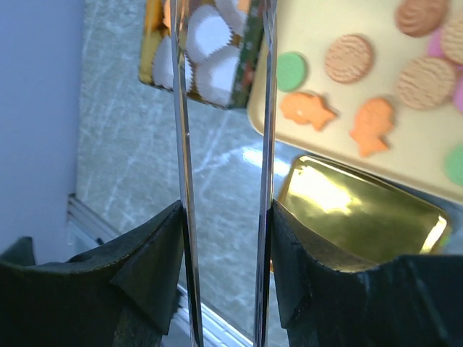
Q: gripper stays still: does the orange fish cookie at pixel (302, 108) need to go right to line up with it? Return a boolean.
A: False
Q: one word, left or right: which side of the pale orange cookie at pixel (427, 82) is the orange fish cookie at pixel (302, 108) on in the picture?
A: left
